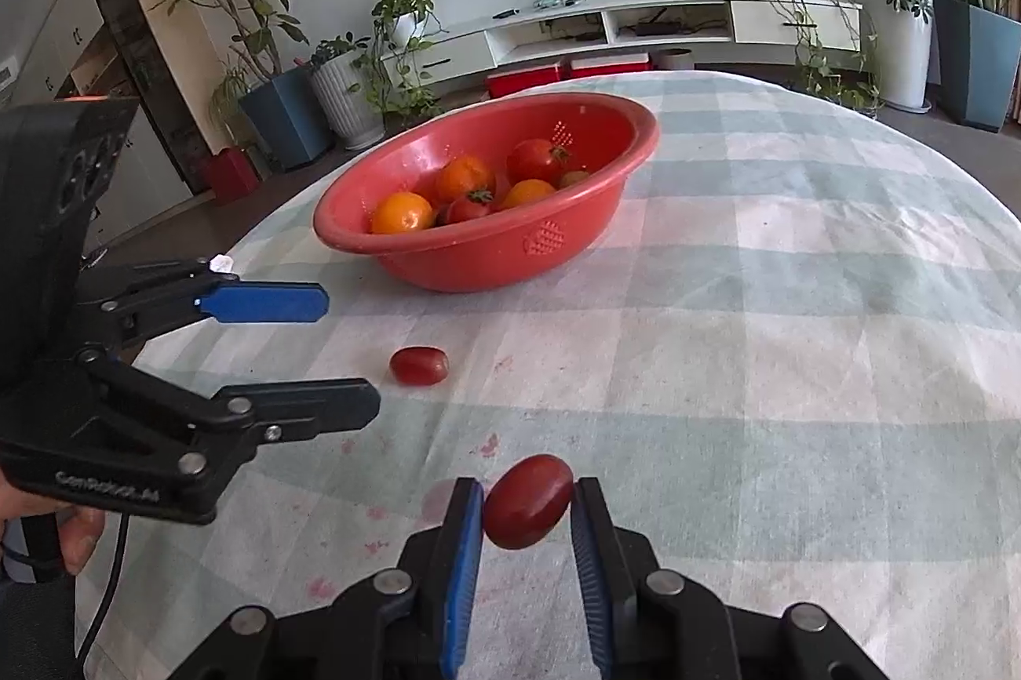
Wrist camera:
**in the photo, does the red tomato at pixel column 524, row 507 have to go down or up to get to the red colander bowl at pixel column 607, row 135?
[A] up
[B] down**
[A]

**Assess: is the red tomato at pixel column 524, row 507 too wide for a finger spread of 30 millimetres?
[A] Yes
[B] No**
[B]

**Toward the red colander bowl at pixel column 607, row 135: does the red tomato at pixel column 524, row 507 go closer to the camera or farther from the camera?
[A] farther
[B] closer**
[A]

